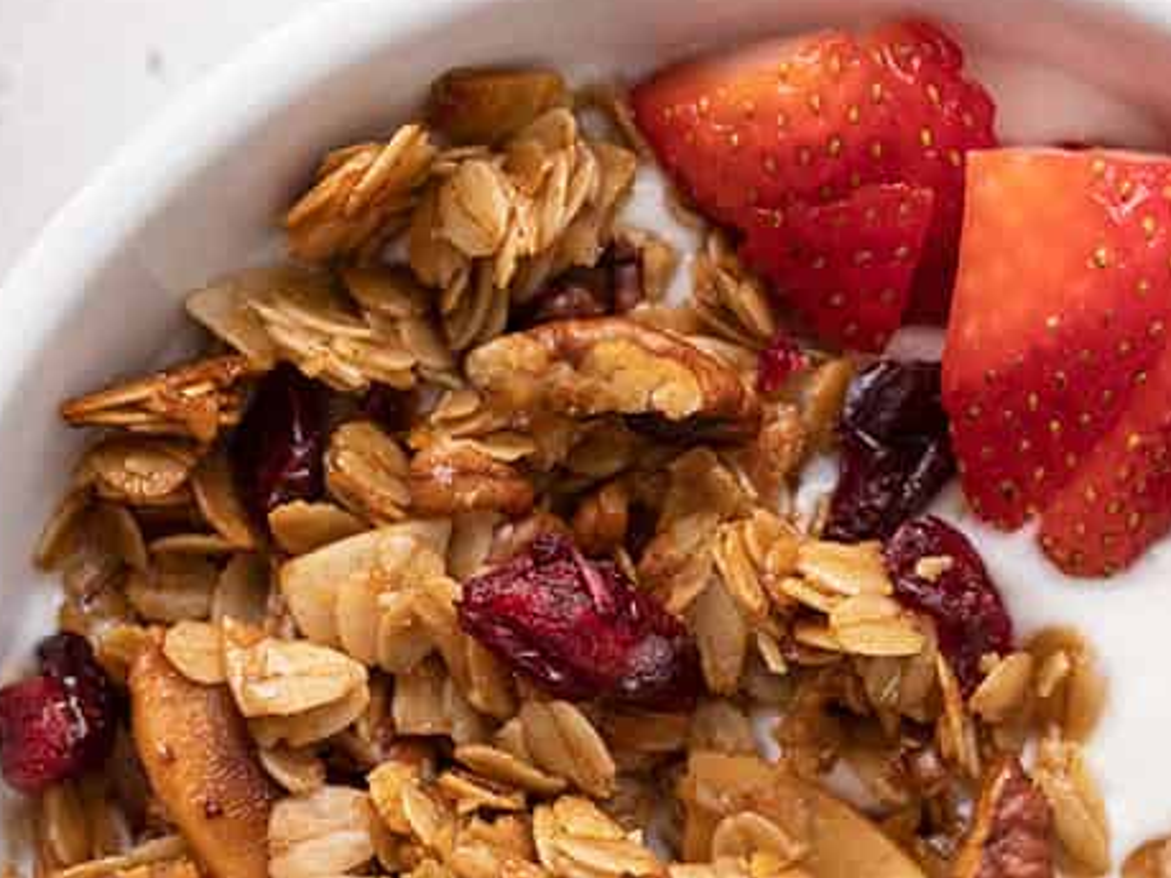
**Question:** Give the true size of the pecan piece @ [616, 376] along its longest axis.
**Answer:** 2.4 cm

